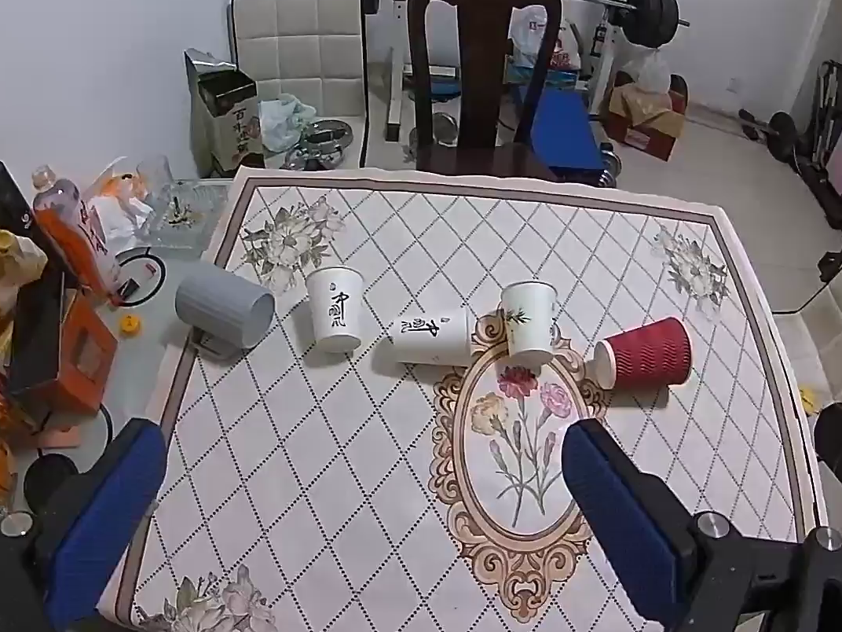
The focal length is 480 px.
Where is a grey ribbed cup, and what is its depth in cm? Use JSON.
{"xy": [220, 303], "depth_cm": 55.3}
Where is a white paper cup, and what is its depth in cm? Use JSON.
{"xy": [338, 284], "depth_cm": 57.6}
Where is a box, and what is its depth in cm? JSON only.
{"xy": [224, 90], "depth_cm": 108.7}
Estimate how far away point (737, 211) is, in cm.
179.1
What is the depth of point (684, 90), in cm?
195.8
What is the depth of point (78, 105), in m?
0.701
